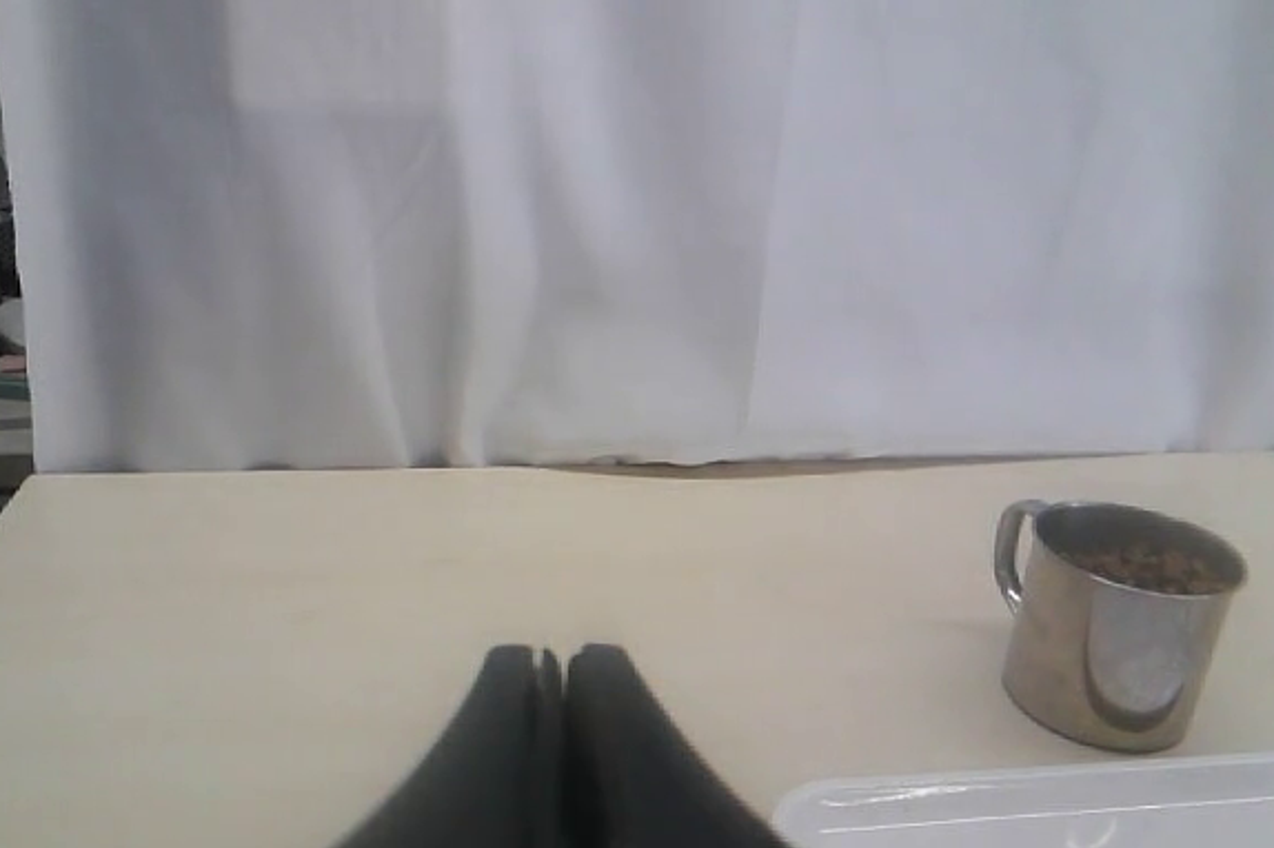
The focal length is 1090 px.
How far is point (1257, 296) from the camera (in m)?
0.71
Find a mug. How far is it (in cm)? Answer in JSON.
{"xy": [1119, 600], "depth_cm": 43.6}
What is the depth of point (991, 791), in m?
0.43
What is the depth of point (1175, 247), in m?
0.68
